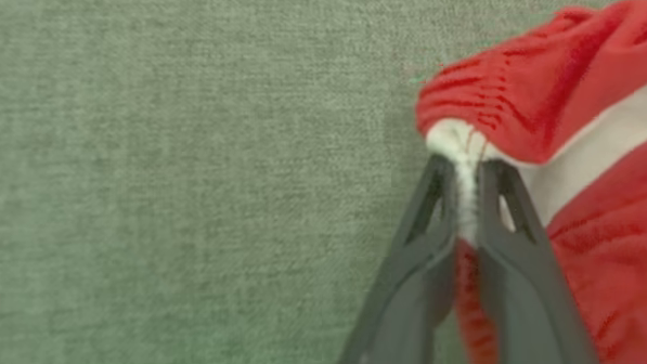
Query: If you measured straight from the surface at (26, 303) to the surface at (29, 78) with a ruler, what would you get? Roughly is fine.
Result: Just about 4 cm.
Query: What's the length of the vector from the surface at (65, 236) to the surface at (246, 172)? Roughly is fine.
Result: approx 3 cm
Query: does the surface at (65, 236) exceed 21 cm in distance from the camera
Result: No.
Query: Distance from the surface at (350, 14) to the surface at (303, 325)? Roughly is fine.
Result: It comes to 7 cm.
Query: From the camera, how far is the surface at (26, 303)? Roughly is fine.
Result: Roughly 11 cm from the viewpoint.
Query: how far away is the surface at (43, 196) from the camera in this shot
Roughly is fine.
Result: Depth: 11 cm.
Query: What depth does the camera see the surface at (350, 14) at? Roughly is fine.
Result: I'd estimate 13 cm.
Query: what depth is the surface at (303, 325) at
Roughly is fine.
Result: Approximately 11 cm.
